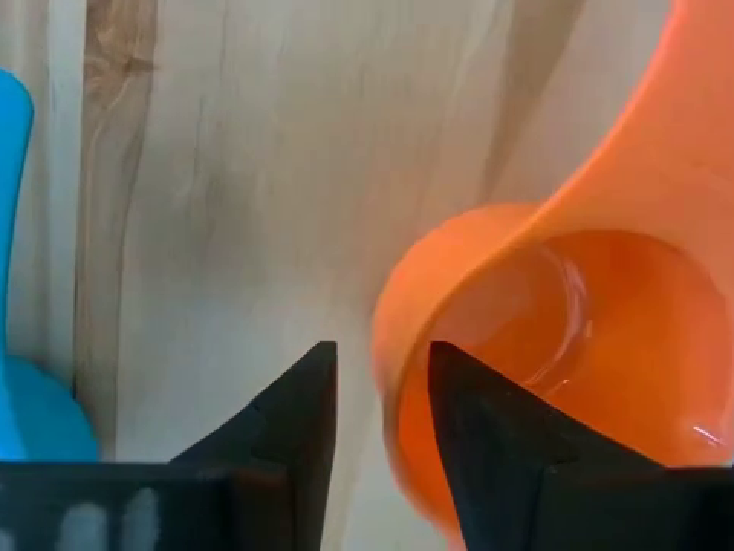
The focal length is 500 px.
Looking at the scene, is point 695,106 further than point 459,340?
No

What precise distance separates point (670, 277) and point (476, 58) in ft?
0.240

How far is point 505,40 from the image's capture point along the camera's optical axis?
5.27 inches

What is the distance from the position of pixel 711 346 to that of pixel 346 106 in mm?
103

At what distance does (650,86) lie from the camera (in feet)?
0.273

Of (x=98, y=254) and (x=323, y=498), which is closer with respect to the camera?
(x=323, y=498)

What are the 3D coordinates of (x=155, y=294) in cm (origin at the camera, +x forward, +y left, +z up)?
(13.7, 6.0, -0.5)

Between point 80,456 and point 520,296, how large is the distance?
125 mm

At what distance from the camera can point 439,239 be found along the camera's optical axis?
13.1 cm

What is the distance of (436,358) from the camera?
3.95 inches

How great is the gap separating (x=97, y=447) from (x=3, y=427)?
0.159 feet

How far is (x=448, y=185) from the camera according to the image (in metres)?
0.143

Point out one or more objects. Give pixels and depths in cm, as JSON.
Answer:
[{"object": "orange measuring cup", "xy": [586, 306], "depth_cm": 13.8}]

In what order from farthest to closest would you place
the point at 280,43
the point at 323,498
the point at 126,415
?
the point at 126,415 > the point at 280,43 > the point at 323,498

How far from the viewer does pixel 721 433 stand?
0.369 ft

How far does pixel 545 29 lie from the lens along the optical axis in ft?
0.442

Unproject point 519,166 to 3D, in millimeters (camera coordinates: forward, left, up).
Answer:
(145, -44, 32)

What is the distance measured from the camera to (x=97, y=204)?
127 millimetres
